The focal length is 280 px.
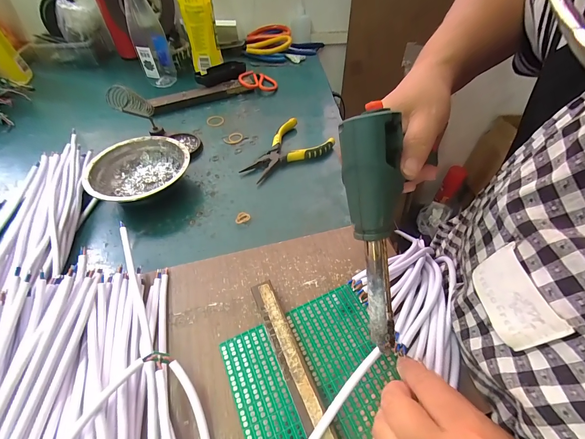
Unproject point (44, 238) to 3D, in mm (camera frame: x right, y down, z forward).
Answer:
(-271, 20, 305)

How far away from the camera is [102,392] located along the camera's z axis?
0.20 metres

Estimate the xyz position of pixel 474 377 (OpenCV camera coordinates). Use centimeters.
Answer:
(14.2, 12.3, 21.7)

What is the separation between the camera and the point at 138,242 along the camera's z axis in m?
0.34

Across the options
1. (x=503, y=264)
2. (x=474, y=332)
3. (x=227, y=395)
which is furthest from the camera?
(x=227, y=395)

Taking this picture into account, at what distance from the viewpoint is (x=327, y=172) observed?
1.373ft

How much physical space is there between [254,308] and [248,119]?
0.35 metres

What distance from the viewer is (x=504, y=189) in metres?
0.19

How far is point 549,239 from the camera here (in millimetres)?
156

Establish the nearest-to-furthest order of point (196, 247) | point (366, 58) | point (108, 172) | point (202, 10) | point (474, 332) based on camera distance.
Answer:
point (474, 332) → point (196, 247) → point (108, 172) → point (202, 10) → point (366, 58)

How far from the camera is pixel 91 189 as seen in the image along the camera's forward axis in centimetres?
33.6

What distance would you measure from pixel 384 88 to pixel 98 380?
0.83m

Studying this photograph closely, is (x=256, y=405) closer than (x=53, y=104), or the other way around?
(x=256, y=405)

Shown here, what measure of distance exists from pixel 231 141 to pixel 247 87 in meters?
0.15

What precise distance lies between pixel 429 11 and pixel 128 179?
2.376 ft

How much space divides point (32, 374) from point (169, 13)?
733 mm

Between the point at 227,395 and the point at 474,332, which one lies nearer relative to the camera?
the point at 474,332

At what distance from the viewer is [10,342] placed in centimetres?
21.3

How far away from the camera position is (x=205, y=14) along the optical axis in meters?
0.49

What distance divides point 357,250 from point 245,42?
55.6 cm

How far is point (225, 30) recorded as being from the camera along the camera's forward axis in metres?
0.60

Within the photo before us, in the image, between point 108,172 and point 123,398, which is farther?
point 108,172

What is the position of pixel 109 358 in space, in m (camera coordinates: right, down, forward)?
(-0.143, 0.109, 0.218)
